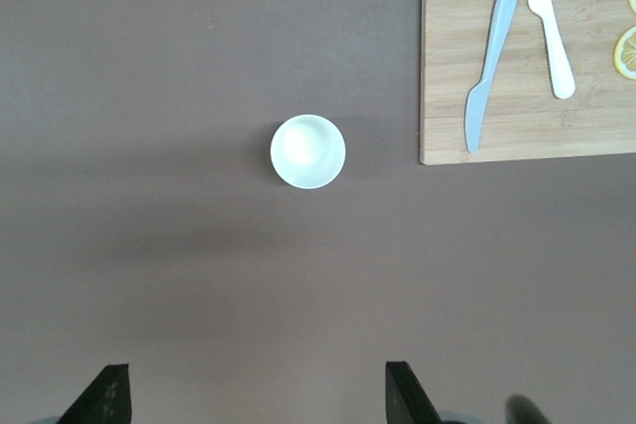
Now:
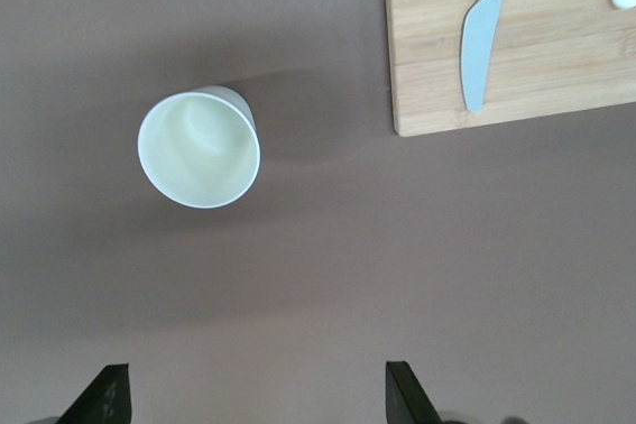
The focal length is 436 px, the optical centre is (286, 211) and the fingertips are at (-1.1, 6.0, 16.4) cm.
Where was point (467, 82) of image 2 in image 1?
[468, 133]
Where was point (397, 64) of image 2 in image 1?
[425, 117]
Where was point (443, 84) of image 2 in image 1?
[454, 133]
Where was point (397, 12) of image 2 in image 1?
[428, 86]
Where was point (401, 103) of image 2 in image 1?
[426, 142]
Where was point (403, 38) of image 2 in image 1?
[430, 102]
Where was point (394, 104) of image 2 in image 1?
[421, 144]
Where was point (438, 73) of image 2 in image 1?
[450, 125]
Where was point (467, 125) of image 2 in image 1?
[467, 160]
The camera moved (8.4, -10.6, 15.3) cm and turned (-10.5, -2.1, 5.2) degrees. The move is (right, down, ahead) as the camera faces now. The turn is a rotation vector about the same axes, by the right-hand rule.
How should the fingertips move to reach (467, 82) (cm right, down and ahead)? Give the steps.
Same point in image 1: (468, 133)
Lens distortion: small
Corrected for the turn = (468, 133) rotated by (10.5, 2.1, -5.2) degrees = (486, 26)
Shift in y = 26 − 82 = -56 px
Pixels from centre = 26 − 211 = -185 px
Depth = (focal length × move down − pixels from centre × move ahead) ÷ shift = (436 × (-10.6) − (-185) × 15.3) ÷ (-56) = (-4621.6 − (-2830.5)) ÷ (-56) = -1791.1 ÷ (-56) = 32.0 cm
Right of the camera ≈ 13.4 cm
Down from the camera ≈ -9.6 cm
Offset = (right, down, depth) − fingertips = (13.4, -9.6, 32.0) − (-1.1, 6.0, 16.4) = (14.5, -15.6, 15.6) cm
Between the fingers? no
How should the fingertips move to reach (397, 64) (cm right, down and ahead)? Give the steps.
Same point in image 1: (425, 117)
Lens distortion: small
Corrected for the turn = (425, 117) rotated by (10.5, 2.1, -5.2) degrees = (439, 13)
Shift in y = 13 − 64 = -51 px
Pixels from centre = 13 − 211 = -198 px
Depth = (focal length × move down − pixels from centre × move ahead) ÷ shift = (436 × (-10.6) − (-198) × 15.3) ÷ (-51) = (-4621.6 − (-3029.4)) ÷ (-51) = -1592.2 ÷ (-51) = 31.2 cm
Right of the camera = (x − centre x) × depth ÷ focal length = (397 − 286) × 31.2 ÷ 436 = 7.9 cm
Down from the camera = (y − centre y) × depth ÷ focal length = (64 − 211) × 31.2 ÷ 436 = -10.5 cm
Offset = (right, down, depth) − fingertips = (7.9, -10.5, 31.2) − (-1.1, 6.0, 16.4) = (9.0, -16.5, 14.8) cm
Between the fingers? no
